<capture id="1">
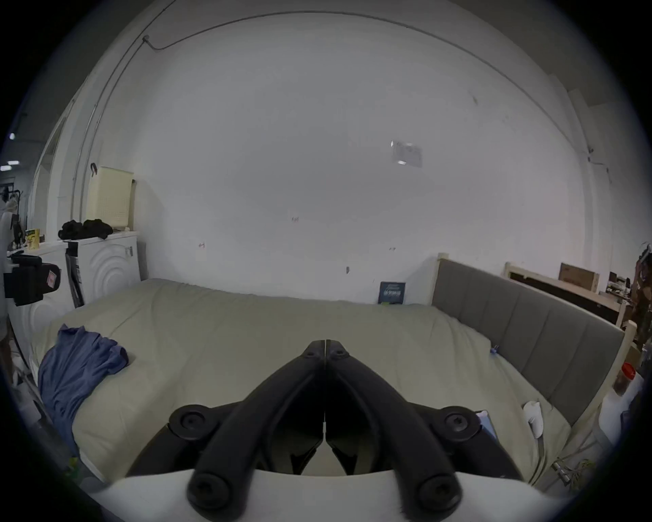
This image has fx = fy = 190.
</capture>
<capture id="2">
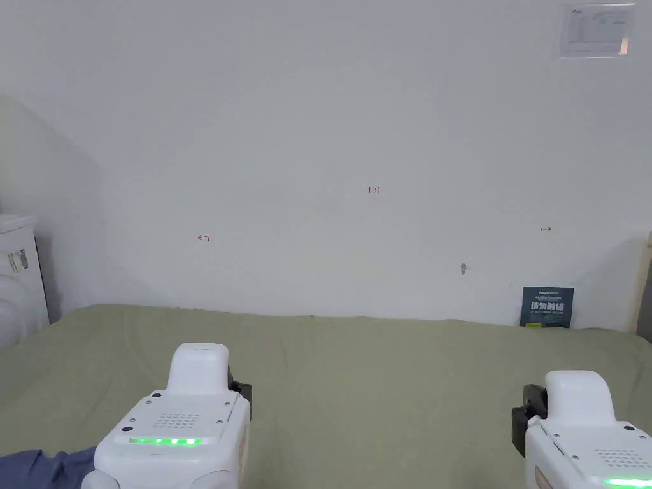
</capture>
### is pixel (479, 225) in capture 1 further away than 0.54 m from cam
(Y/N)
Y

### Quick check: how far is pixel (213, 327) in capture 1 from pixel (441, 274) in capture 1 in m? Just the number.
1.241

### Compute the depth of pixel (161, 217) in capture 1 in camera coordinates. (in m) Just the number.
1.103

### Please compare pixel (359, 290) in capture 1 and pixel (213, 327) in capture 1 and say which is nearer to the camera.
pixel (213, 327) in capture 1

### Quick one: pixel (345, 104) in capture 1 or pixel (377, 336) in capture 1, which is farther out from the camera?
pixel (345, 104) in capture 1

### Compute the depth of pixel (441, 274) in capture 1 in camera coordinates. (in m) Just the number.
1.054

